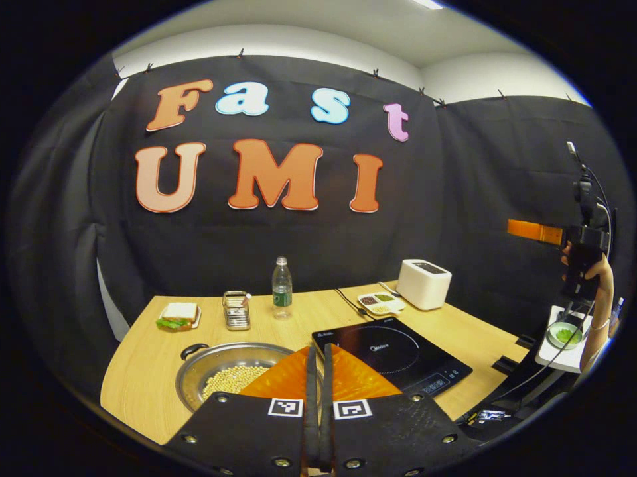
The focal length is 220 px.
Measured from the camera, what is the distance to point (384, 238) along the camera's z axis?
0.934 m

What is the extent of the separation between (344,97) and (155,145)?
74.6 centimetres

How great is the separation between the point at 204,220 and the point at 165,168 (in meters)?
0.284

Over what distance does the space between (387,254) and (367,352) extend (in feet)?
2.080

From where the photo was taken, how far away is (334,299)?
0.779 meters

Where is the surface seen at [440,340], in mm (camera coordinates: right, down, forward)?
(357, 340, 479)

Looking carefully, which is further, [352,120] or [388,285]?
[388,285]

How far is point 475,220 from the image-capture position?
33.33 inches

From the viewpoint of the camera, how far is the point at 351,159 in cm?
75.4

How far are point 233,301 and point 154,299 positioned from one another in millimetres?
356

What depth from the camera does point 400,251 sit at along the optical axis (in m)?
1.000

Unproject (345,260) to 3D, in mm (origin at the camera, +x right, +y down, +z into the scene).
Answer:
(116, 108, 902)

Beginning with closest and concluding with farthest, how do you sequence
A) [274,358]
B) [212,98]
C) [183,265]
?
[274,358], [212,98], [183,265]

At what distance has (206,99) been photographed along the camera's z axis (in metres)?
0.553

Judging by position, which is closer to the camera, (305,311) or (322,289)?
(305,311)

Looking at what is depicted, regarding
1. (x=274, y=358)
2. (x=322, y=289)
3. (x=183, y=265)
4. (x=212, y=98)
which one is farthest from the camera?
(x=322, y=289)

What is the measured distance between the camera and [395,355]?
15.41 inches

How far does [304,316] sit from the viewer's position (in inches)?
25.47

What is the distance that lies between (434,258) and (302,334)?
3.076ft

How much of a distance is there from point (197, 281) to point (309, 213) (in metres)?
0.567

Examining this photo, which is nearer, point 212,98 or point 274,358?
point 274,358

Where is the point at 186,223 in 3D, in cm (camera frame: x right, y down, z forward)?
(-50.2, -6.6, 69.3)

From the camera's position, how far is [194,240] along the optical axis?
724mm
